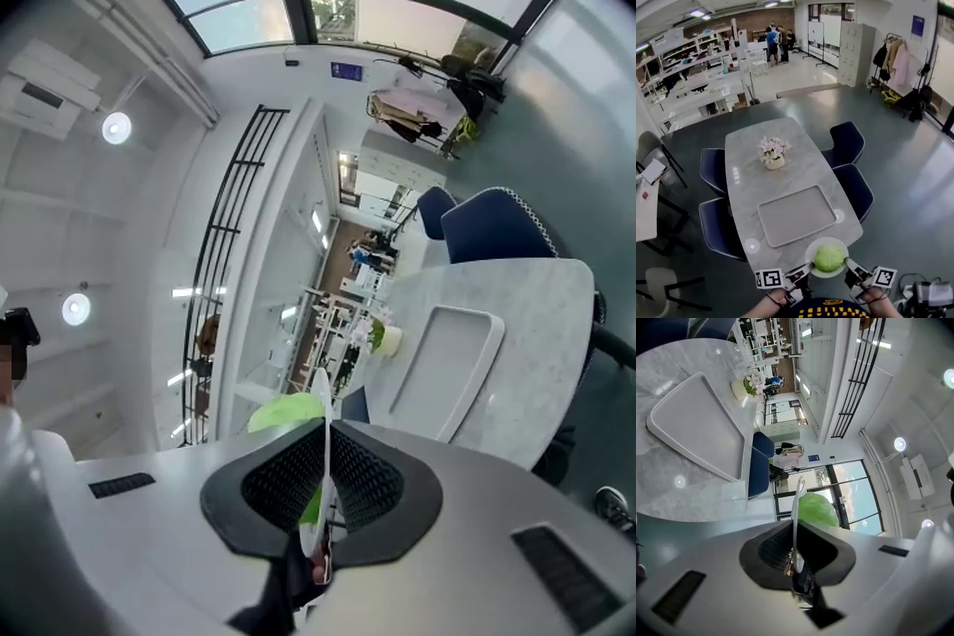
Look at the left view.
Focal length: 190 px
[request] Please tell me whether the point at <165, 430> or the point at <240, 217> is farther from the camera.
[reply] The point at <165, 430> is farther.
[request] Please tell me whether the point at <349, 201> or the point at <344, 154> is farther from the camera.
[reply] The point at <349, 201> is farther.
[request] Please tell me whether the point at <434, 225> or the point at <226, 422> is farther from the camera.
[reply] The point at <226, 422> is farther.
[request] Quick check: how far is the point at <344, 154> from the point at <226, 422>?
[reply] Around 6.47 meters, point to point.
